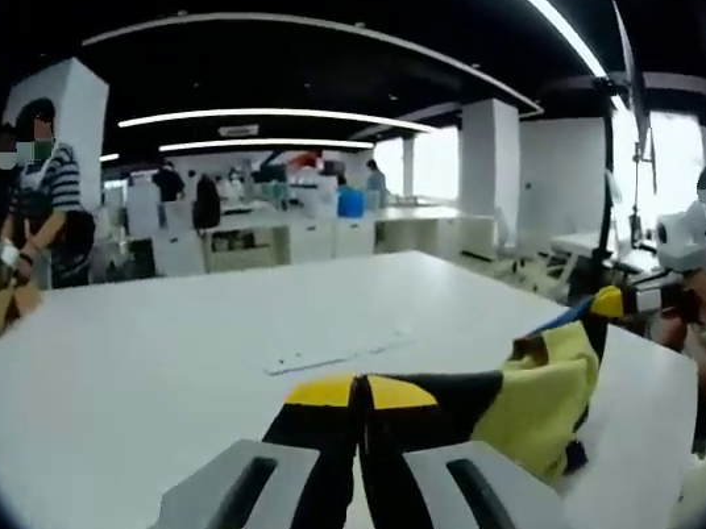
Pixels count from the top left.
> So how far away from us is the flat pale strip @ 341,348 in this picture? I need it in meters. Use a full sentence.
From the viewpoint of this photo, the flat pale strip @ 341,348 is 0.49 meters away.
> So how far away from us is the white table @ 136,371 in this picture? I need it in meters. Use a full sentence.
From the viewpoint of this photo, the white table @ 136,371 is 0.36 meters away.
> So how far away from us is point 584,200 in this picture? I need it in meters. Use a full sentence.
From the viewpoint of this photo, point 584,200 is 2.93 meters away.
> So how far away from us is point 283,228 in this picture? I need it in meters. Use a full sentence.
From the viewpoint of this photo, point 283,228 is 2.39 meters away.
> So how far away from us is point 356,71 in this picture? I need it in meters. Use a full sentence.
From the viewpoint of this photo, point 356,71 is 2.99 meters away.
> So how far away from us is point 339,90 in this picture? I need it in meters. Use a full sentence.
From the viewpoint of this photo, point 339,90 is 3.62 meters away.
